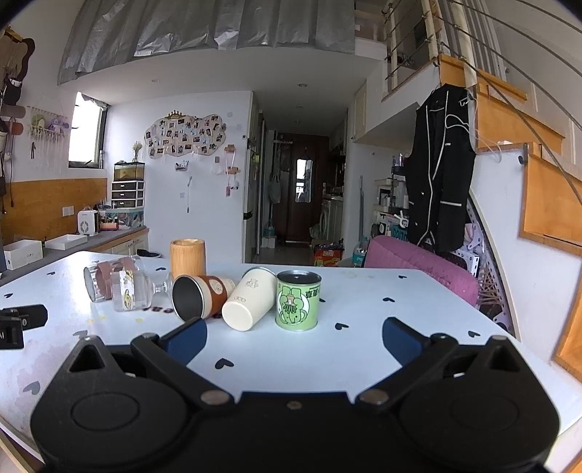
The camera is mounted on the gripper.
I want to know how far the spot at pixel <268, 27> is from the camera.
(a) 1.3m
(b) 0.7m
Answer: a
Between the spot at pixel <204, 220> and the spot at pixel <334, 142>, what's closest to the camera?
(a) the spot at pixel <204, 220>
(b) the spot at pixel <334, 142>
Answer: a
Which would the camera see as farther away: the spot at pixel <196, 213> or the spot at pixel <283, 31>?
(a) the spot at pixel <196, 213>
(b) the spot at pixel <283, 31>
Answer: a
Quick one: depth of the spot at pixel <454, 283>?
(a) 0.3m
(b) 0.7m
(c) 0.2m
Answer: b
